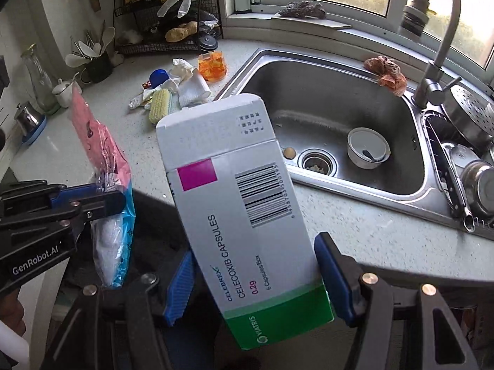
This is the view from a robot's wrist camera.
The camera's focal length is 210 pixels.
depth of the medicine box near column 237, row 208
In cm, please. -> 8.9 centimeters.
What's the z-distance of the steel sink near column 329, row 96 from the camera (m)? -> 0.537 meters.
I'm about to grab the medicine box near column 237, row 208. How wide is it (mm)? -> 51 millimeters.
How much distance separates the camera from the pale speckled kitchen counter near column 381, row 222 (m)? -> 0.245 meters.
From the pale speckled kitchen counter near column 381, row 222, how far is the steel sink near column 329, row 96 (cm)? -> 41.0 centimeters.
